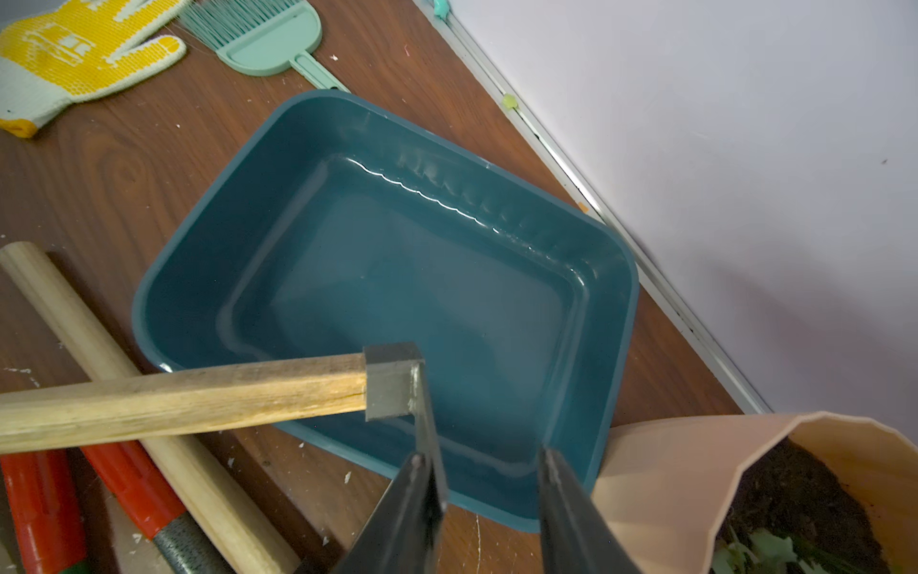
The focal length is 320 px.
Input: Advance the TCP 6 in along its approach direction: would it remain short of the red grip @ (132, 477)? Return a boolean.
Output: False
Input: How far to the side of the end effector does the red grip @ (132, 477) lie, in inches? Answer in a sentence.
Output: Laterally, the red grip @ (132, 477) lies away from the gripper tips by 10.1 in to the left.
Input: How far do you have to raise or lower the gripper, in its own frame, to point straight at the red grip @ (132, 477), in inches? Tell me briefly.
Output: You'd move 5.2 in down.
